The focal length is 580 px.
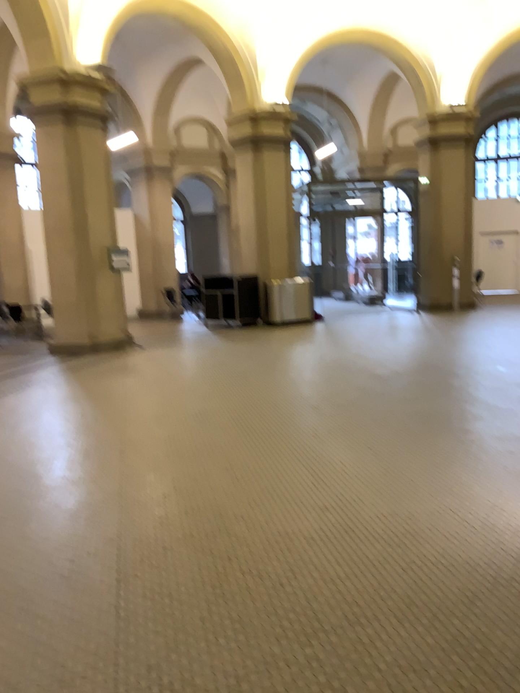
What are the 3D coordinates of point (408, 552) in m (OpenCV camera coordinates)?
(0.74, 1.05, 2.91)

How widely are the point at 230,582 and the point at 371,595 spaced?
65 cm

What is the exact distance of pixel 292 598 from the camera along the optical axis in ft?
8.42

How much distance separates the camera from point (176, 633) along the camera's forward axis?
2.37 m

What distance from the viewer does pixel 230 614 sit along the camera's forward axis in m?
2.48

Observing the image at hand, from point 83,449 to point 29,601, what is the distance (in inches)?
83.3

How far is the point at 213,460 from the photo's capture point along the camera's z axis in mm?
4367

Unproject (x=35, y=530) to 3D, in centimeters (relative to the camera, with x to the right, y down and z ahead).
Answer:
(-132, 109, 338)

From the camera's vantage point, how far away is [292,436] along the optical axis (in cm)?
484

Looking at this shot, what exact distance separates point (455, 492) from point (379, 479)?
50cm

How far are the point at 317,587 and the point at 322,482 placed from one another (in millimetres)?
1250

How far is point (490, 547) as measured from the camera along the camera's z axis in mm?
2920

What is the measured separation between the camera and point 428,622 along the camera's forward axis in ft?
7.75

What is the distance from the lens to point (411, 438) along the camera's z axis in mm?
4602

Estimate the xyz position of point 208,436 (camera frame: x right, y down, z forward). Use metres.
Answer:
(-0.45, 0.78, 4.93)

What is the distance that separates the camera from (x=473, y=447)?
14.3ft

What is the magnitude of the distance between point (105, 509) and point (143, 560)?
74 centimetres
